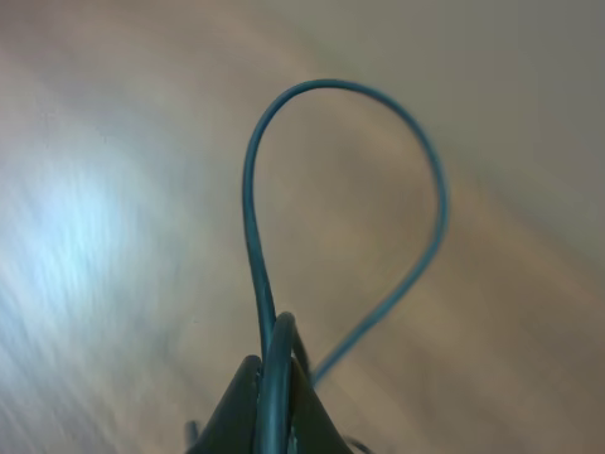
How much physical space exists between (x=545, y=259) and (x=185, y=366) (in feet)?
1.177

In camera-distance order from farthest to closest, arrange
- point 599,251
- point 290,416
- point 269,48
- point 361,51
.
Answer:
point 269,48 → point 361,51 → point 599,251 → point 290,416

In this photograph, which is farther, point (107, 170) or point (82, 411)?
point (107, 170)

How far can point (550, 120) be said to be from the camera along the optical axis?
0.368 meters

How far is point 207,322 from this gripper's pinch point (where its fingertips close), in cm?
20.9

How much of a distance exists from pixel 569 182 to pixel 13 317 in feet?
1.514

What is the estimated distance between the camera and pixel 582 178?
1.235 ft

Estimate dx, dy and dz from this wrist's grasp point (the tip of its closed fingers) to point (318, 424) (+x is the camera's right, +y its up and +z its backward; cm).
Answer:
(1.0, 0.4, 3.2)

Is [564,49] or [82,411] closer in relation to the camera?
[82,411]

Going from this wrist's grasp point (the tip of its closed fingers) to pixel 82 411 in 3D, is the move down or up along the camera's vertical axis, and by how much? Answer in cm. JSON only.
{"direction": "down", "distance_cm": 7.8}

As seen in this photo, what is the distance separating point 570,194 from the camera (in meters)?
0.391

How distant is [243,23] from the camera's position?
1.638ft

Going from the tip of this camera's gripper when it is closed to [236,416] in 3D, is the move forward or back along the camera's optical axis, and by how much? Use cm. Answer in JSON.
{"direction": "back", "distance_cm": 3.1}

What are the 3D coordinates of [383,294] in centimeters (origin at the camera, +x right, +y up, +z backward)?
(6.7, -5.6, -34.6)

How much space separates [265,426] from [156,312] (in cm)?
23.9

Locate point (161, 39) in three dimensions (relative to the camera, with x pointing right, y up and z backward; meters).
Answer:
(-0.157, 0.209, -0.442)

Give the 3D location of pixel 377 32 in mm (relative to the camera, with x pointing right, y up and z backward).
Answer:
(76, 199, -422)

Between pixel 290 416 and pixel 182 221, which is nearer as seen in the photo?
pixel 290 416

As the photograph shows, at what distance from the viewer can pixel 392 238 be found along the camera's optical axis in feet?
1.249

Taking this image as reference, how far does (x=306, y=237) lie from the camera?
355 millimetres

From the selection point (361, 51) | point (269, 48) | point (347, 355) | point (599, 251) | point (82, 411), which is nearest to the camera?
point (82, 411)

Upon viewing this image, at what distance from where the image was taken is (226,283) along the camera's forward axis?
311mm

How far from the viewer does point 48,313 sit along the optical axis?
26.2 cm

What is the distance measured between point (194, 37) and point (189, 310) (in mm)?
329

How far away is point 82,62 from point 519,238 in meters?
0.475

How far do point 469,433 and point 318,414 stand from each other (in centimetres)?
29.0

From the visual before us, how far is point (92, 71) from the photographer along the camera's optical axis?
0.390 meters
